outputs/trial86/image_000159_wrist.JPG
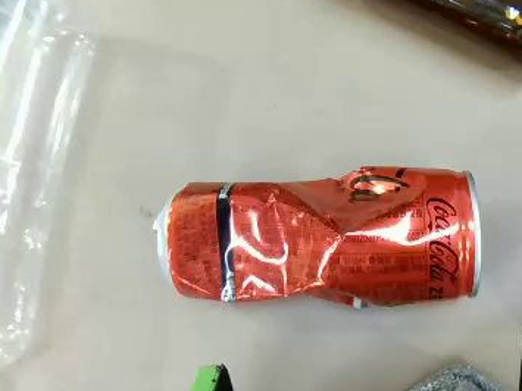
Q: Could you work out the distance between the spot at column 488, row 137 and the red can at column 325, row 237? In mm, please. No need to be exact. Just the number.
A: 96
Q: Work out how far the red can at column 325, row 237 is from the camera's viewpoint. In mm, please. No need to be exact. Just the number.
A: 195
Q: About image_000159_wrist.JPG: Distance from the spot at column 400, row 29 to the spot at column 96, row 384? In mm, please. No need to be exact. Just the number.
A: 244
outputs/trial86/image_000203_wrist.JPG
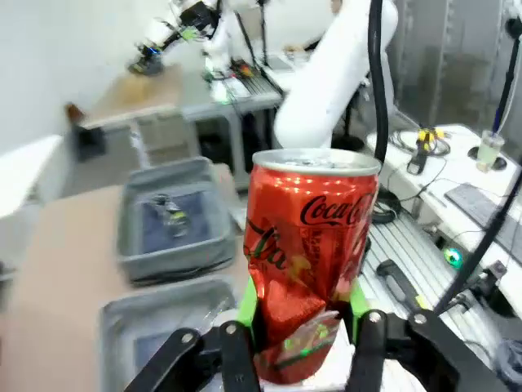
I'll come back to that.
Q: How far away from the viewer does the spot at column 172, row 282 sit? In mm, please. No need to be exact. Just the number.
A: 513
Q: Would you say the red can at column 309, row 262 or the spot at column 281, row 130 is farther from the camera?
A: spot at column 281, row 130
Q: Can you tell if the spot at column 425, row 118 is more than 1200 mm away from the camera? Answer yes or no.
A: Yes
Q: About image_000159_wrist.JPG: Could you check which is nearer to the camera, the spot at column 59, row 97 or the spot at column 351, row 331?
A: spot at column 351, row 331
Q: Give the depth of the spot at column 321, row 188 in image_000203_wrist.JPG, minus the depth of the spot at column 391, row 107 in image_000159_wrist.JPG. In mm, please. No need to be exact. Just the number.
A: -148
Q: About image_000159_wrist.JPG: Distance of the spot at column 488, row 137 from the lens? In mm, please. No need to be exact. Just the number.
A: 227
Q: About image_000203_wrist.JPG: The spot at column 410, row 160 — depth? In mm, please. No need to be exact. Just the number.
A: 865
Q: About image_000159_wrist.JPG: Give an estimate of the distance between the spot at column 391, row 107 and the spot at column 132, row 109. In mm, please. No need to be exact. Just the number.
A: 138
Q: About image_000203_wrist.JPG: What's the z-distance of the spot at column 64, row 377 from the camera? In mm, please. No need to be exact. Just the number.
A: 364
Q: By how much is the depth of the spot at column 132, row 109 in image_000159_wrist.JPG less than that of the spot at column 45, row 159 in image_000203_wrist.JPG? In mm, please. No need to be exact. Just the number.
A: 691
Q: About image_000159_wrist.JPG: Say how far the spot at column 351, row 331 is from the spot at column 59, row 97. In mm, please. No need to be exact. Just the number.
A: 213
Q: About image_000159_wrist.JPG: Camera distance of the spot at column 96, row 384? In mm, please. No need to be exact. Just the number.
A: 268
